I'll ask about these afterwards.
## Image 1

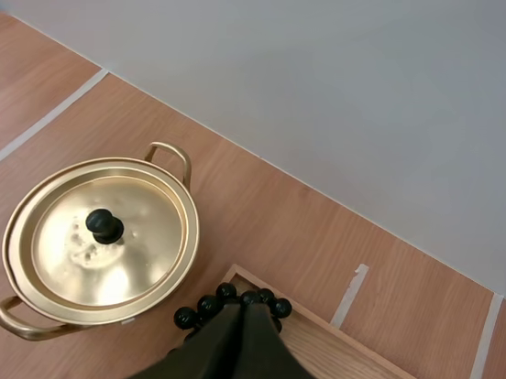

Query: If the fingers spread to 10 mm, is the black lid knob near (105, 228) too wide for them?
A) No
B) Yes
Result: B
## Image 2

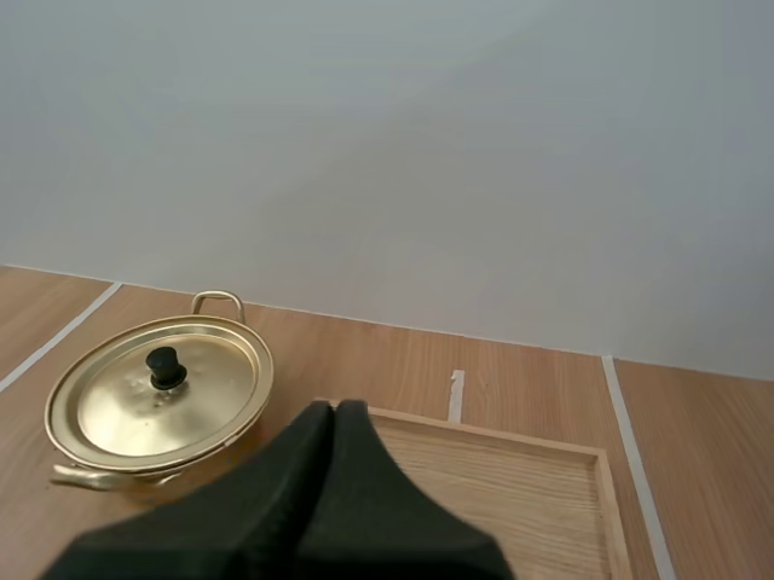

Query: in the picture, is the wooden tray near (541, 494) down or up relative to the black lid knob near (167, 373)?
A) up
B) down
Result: B
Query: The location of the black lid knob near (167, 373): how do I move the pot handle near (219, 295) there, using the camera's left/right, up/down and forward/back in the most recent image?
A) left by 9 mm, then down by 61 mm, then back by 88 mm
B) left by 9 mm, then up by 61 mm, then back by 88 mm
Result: A
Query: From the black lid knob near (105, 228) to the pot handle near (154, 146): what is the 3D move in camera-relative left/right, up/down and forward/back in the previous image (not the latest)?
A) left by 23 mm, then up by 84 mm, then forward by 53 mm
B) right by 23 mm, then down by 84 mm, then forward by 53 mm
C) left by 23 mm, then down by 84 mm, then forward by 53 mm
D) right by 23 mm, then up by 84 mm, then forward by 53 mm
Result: D
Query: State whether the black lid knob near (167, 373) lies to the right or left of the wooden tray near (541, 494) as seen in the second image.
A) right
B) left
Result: B
